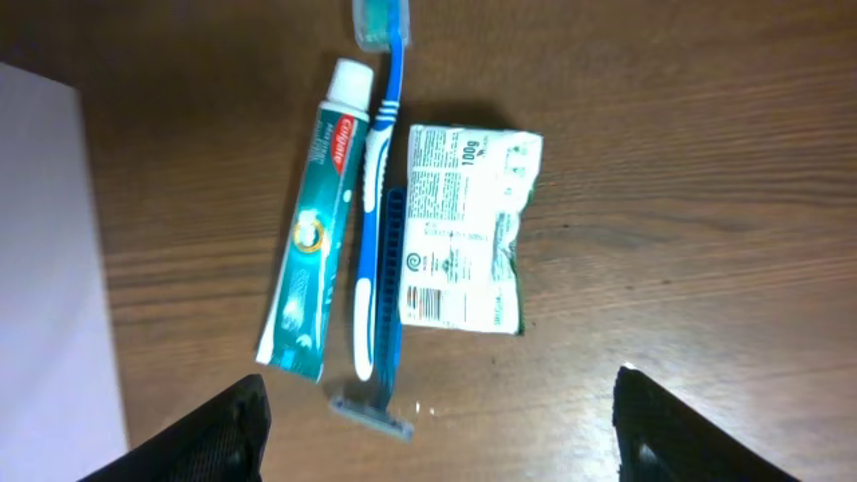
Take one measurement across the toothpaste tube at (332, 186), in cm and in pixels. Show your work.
Physical size ≈ 14.5 cm
Opposite edges: (287, 370), (363, 66)
Apparent size = √((363 - 287)² + (370 - 66)²) = 313 px
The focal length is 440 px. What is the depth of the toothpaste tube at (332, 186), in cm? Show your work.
Depth = focal length × physical size / apparent size = 440 × 14.5 / 313 = 20.4 cm
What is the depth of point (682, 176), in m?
0.21
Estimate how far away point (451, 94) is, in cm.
20.6
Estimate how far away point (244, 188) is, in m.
0.21
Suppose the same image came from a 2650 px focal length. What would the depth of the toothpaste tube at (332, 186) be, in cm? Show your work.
Depth = focal length × physical size / apparent size = 2650 × 14.5 / 313 = 122.8 cm
